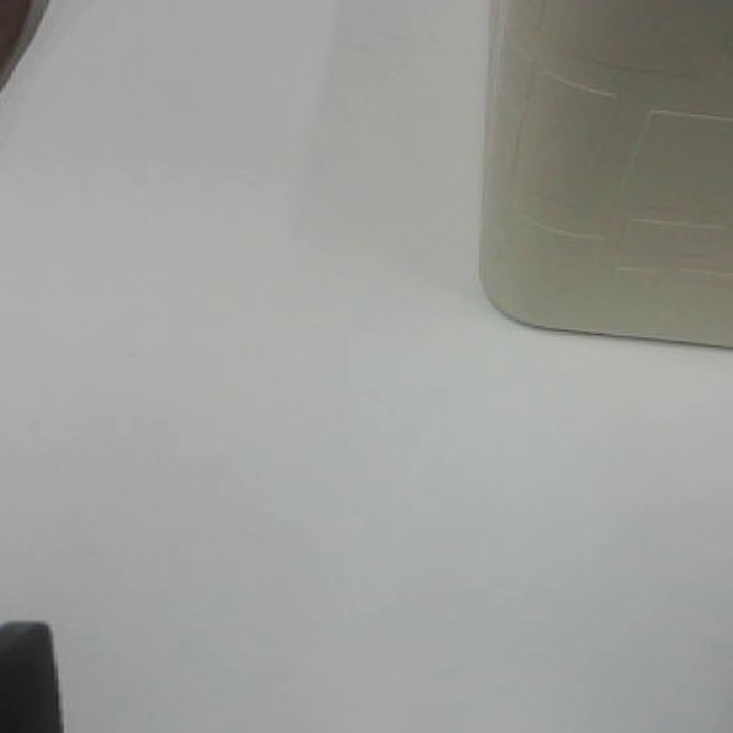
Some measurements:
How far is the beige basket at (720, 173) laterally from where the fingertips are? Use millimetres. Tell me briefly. Maybe 117 millimeters right.
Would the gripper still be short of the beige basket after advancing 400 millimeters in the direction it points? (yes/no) No.
